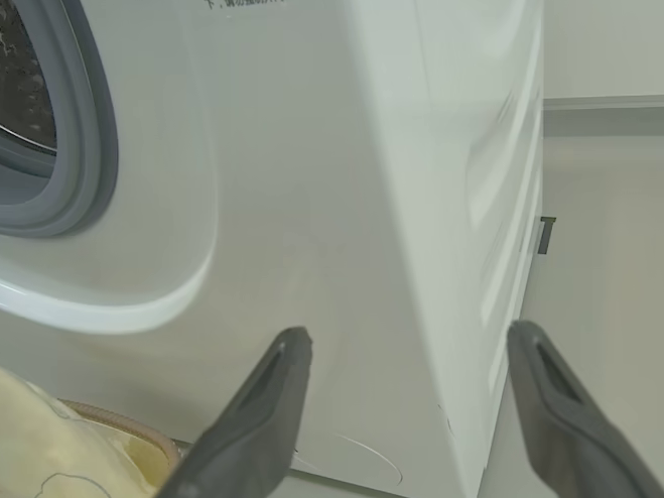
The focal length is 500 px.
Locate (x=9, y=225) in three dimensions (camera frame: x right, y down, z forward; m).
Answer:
(-0.225, -0.016, 0.380)

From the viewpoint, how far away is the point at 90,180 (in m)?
0.302

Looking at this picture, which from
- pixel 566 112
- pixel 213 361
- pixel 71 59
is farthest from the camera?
pixel 566 112

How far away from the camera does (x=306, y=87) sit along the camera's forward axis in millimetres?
177

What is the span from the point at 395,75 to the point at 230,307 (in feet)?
0.575

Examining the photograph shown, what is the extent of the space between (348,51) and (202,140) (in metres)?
0.096

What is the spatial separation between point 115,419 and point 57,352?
0.102m

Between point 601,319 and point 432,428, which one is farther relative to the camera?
point 601,319

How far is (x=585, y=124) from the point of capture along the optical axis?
776 millimetres

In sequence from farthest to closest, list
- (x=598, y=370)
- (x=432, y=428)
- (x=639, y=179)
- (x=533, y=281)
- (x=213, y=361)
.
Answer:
(x=639, y=179) > (x=533, y=281) > (x=598, y=370) > (x=213, y=361) > (x=432, y=428)

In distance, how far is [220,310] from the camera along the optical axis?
30.7 cm

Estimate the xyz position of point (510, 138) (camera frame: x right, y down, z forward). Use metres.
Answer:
(0.145, -0.090, 0.384)

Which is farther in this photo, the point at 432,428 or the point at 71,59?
the point at 432,428

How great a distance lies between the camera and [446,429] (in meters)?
0.305

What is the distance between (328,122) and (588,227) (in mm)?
558

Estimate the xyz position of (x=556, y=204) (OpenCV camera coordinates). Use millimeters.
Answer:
(325, -65, 668)

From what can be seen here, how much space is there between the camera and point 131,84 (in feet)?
0.781

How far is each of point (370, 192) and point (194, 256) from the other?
0.142m

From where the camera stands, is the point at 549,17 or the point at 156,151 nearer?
the point at 156,151

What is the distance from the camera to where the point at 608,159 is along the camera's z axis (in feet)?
2.317

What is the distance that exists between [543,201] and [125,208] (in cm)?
56.9

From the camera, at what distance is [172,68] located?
0.219m

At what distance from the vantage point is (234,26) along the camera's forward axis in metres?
0.173
